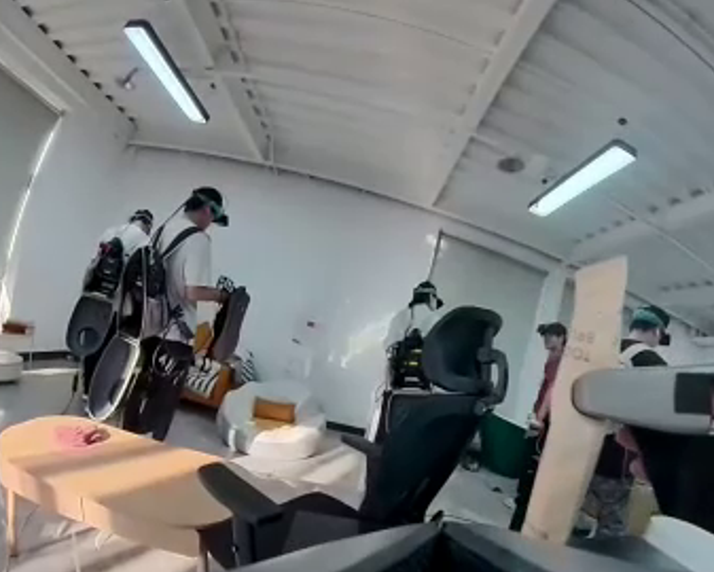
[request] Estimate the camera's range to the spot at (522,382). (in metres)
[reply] ~3.40 meters
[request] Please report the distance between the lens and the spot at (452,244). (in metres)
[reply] ~3.75 meters
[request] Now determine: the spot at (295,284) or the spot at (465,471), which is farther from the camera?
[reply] the spot at (295,284)
